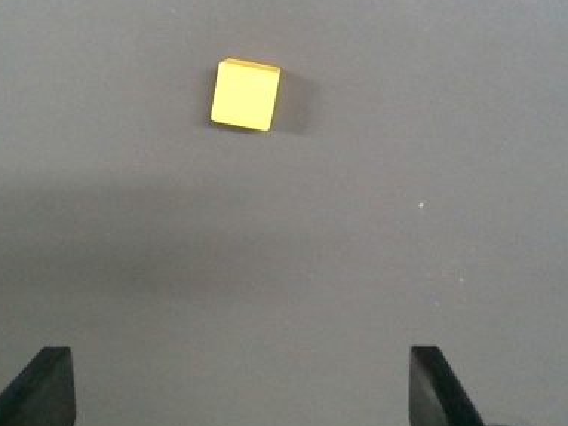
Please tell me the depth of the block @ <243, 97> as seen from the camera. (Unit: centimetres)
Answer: around 46.8 cm
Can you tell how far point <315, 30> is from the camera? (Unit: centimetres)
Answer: around 49.8 cm
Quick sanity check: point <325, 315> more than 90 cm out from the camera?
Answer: nope
